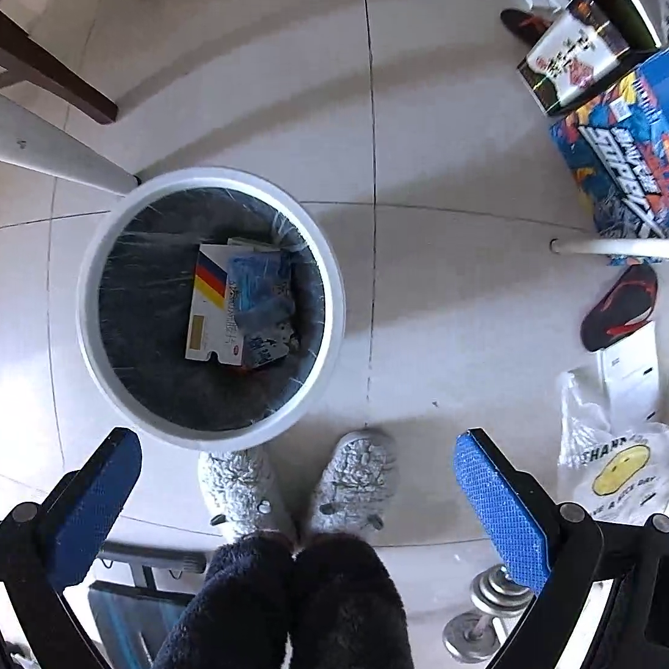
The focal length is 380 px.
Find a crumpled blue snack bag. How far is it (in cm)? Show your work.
Position in the image: (260, 288)
Endpoints: (255, 251), (267, 328)
Size in the image = √((267 − 255)² + (328 − 251)²) = 78 px
Actual size ≈ 9.0 cm
Depth = focal length × actual size / size in the image = 380 × 9.0 / 78 = 43.8 cm
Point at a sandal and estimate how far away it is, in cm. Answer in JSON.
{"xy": [618, 306], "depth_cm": 49.0}
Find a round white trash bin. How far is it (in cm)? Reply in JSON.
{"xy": [93, 349], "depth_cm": 31.1}
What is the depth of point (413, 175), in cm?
52.3
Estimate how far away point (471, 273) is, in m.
0.531
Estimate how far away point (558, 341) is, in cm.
52.7
